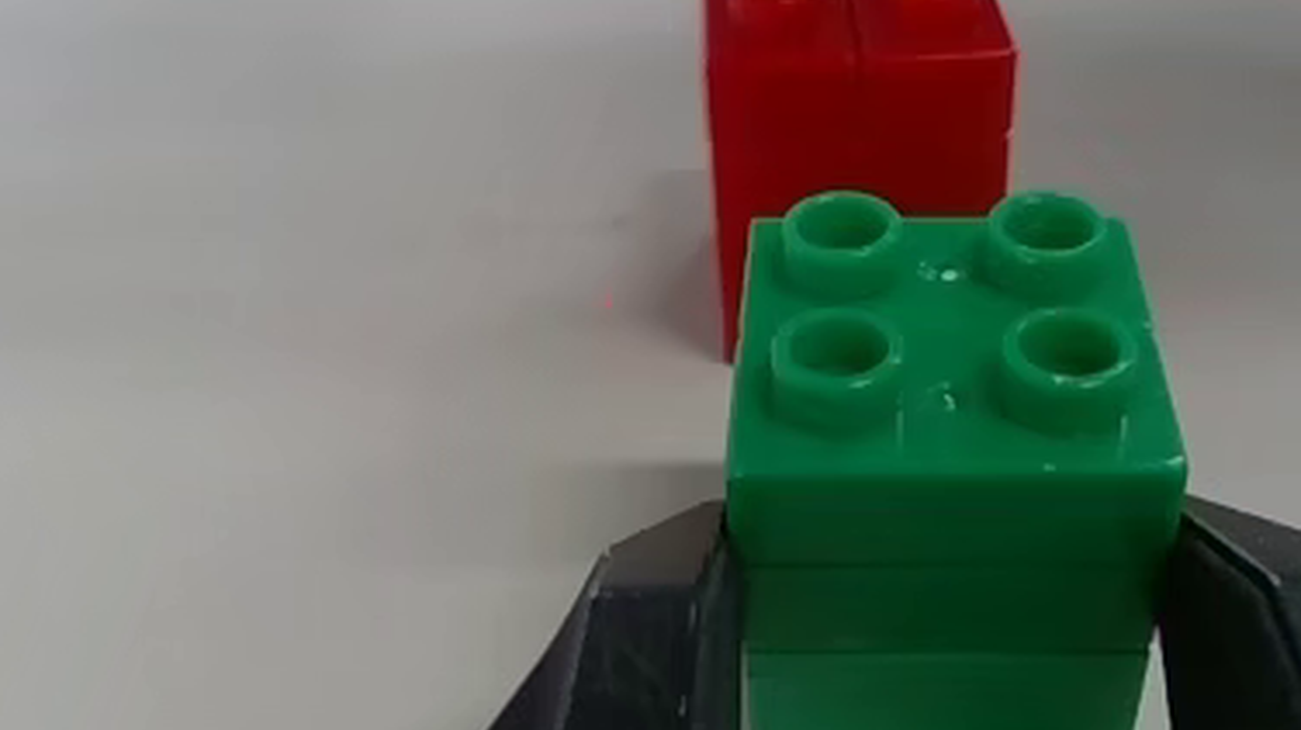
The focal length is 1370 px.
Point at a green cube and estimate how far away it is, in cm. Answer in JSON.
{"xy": [949, 454], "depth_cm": 9.4}
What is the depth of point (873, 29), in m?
0.133
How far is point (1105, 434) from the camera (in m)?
0.095
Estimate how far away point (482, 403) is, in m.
0.145
